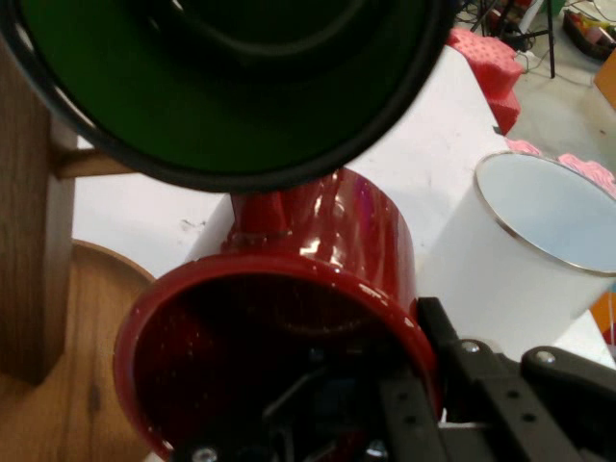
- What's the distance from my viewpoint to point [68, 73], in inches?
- The camera is 5.1 in from point [68, 73].
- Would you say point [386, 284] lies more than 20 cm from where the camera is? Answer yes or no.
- no
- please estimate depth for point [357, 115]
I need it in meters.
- I'd estimate 0.130 m.
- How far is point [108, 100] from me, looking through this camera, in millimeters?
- Estimated at 136 mm.
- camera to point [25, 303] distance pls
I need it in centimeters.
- The depth is 22.6 cm.
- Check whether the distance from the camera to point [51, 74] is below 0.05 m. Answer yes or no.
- no
